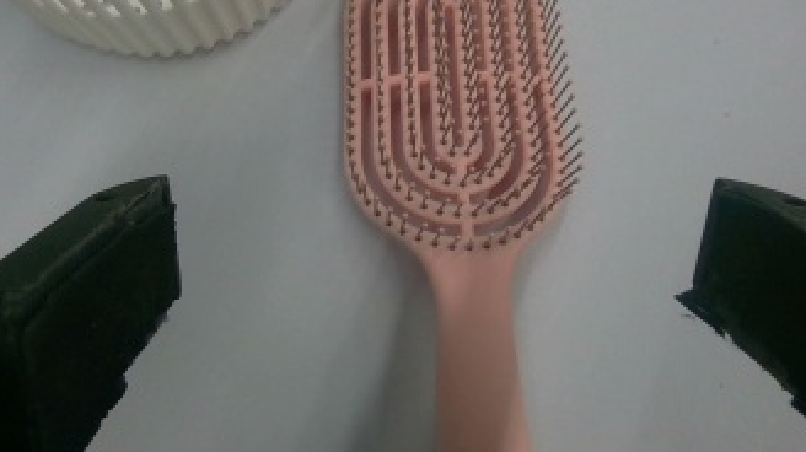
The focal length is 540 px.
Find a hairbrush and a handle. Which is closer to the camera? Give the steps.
Hairbrush: pixel (463, 128), depth ≈ 17.0 cm
Handle: pixel (480, 411), depth ≈ 13.6 cm
Compare the depths: 13.6 < 17.0
Closer: handle
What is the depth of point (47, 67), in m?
0.20
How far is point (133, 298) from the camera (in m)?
0.07
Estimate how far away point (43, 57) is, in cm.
19.7
